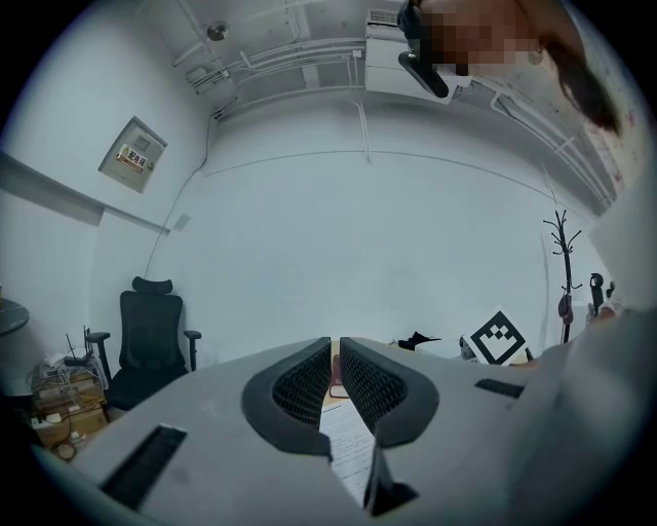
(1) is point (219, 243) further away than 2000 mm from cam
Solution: no
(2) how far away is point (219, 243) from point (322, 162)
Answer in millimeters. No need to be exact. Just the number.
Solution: 1023
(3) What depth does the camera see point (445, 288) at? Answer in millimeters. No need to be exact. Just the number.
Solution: 843
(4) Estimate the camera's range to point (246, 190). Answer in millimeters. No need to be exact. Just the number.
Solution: 1112
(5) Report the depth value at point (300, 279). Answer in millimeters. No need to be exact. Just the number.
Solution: 945
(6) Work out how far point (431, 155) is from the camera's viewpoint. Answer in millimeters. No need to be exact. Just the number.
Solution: 999
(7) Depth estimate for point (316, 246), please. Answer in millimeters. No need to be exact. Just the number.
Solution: 968
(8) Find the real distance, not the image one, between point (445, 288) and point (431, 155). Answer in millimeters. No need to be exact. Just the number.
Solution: 1061
